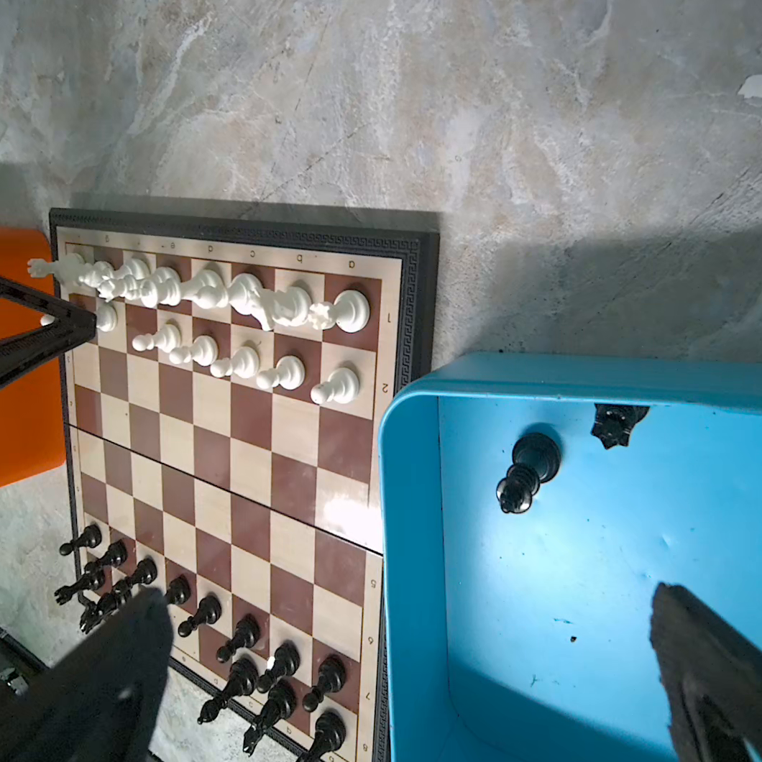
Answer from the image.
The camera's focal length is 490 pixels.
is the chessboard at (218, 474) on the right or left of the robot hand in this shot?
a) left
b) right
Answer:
a) left
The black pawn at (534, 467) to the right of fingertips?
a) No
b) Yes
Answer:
b) Yes
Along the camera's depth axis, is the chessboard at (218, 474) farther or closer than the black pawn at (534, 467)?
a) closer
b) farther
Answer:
b) farther
